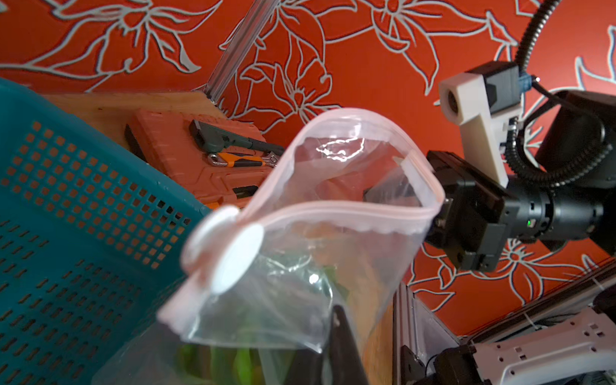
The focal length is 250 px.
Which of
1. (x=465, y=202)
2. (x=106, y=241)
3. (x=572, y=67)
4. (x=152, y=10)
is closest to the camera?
(x=465, y=202)

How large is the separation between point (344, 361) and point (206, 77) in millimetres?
746

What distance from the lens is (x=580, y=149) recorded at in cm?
18.6

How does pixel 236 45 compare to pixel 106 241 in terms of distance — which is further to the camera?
pixel 236 45

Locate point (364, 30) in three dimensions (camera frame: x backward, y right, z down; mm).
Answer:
(-564, 134, -357)

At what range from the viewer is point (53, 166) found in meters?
0.274

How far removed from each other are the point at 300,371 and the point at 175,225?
11.27 inches

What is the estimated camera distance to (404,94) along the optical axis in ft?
1.908

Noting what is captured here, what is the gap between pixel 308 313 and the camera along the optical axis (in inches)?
3.53

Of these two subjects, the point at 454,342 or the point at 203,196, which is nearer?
the point at 203,196

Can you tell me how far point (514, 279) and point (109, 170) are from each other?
2.826 feet

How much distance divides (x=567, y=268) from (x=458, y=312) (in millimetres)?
285

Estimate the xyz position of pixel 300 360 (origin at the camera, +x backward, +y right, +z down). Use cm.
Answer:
(-7.2, -0.2, 4.2)

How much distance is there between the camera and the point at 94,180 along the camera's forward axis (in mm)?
284

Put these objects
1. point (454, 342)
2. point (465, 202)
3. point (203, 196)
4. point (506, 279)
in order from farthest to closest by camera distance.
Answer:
1. point (454, 342)
2. point (506, 279)
3. point (203, 196)
4. point (465, 202)

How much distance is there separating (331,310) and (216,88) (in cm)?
74.3

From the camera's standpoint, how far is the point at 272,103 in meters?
0.696

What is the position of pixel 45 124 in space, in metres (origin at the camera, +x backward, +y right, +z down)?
(-0.257, -0.250, -0.062)

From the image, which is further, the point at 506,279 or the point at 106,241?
the point at 506,279

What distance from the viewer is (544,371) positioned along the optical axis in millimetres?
370

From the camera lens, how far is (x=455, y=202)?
0.675 ft

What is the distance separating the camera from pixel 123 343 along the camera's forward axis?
0.905 feet

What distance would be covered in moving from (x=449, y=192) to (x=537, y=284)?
2.198ft
